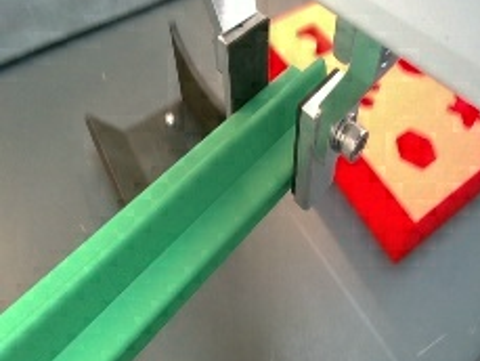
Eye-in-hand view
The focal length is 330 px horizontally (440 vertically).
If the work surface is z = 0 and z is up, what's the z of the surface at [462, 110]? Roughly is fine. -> 5 cm.
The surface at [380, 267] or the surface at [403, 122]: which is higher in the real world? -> The surface at [403, 122].
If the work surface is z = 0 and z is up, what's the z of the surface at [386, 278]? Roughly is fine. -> 0 cm.
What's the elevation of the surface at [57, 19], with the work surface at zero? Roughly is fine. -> 2 cm.
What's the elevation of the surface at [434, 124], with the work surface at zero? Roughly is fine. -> 5 cm.
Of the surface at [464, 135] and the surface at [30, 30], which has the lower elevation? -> The surface at [30, 30].
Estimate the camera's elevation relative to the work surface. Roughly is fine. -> 25 cm.
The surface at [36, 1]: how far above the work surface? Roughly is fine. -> 3 cm.
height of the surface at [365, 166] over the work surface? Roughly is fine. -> 4 cm.
